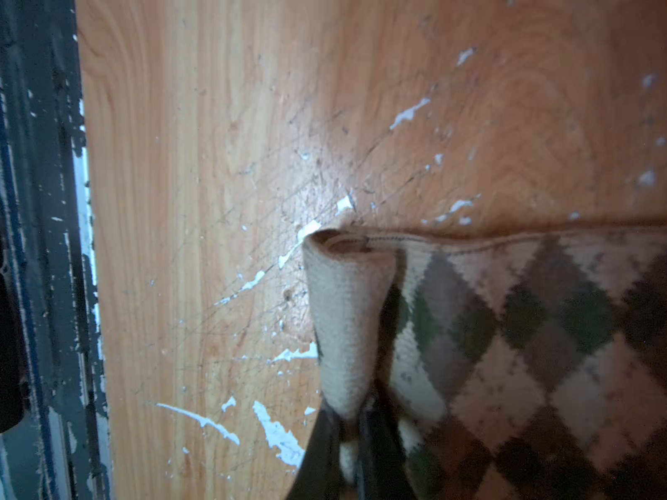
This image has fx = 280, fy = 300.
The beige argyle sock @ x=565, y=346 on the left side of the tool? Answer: no
